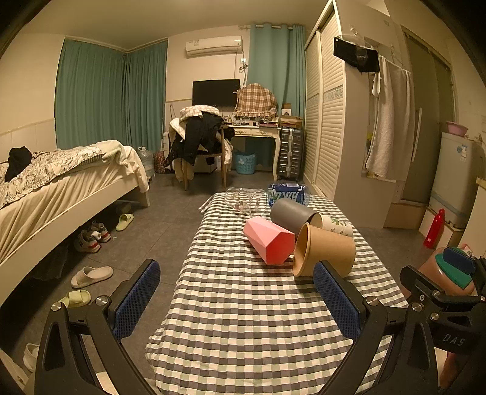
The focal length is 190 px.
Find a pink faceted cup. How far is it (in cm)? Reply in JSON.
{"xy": [269, 239], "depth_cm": 29.8}
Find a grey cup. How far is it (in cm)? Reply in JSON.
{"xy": [289, 214], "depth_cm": 37.9}
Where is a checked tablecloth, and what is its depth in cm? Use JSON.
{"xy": [249, 318], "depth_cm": 22.0}
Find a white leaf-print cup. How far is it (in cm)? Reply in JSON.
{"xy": [335, 224], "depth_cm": 32.9}
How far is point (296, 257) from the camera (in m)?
0.31
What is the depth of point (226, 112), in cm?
257.6
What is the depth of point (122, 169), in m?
1.25
